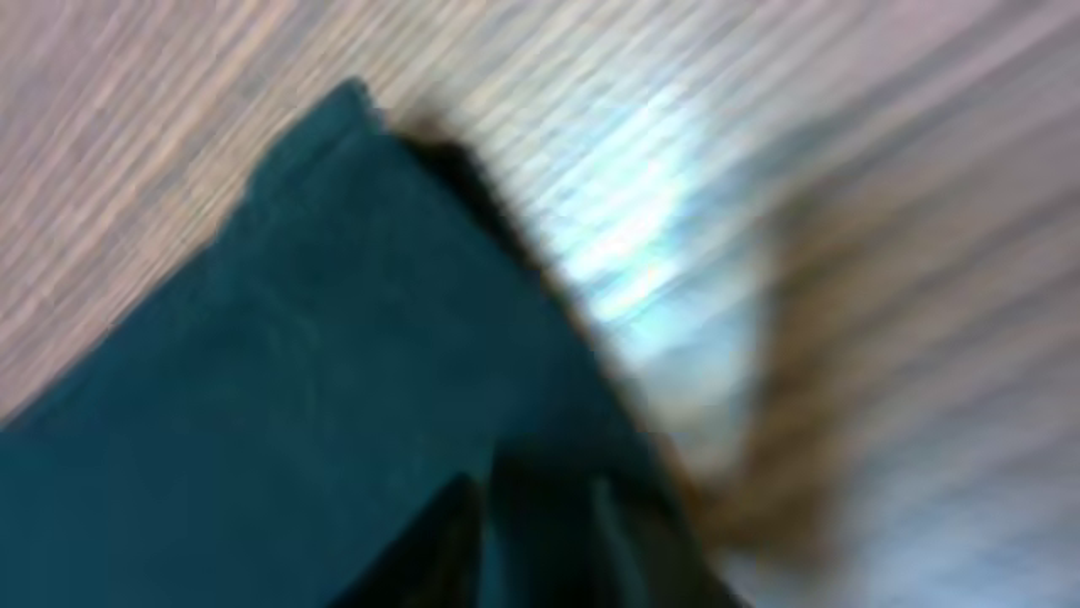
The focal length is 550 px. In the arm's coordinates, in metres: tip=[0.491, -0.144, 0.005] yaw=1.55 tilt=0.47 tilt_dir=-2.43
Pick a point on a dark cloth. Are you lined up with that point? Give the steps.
Dark cloth: pixel (355, 355)
Going straight down, the gripper lands at: (545, 488)
Error right in the picture ≈ -0.042 m
Error up in the picture ≈ 0.022 m
Picture right, in the arm's axes = (cos(yaw), sin(yaw)) = (cos(1.55), sin(1.55)) = (0.021, 1.000)
Picture up, in the arm's axes = (-sin(yaw), cos(yaw)) = (-1.000, 0.021)
Move = error right * picture right + error up * picture up = -0.042 * (0.021, 1.000) + 0.022 * (-1.000, 0.021) = (-0.023, -0.042) m
New position = tip + move = (0.491, -0.144) + (-0.023, -0.042) = (0.468, -0.186) m
Length of the move = sqrt((-0.023)^2 + (-0.042)^2) = 0.048 m
Lined up (within 0.02 m)? 0.048 >= 0.02, so no
